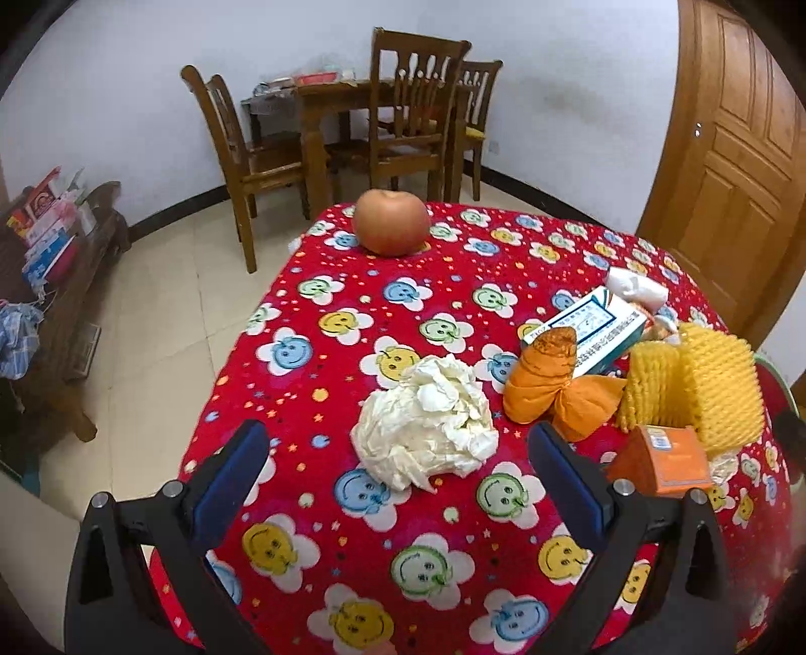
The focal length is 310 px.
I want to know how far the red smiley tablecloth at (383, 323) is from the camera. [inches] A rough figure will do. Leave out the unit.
9

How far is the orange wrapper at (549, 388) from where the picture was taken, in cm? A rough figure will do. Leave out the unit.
15

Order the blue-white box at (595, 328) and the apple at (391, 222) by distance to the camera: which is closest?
blue-white box

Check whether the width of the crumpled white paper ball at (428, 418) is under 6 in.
Yes

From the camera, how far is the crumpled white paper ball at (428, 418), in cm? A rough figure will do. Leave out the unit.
13

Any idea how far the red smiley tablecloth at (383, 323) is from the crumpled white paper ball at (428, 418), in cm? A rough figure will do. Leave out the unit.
11

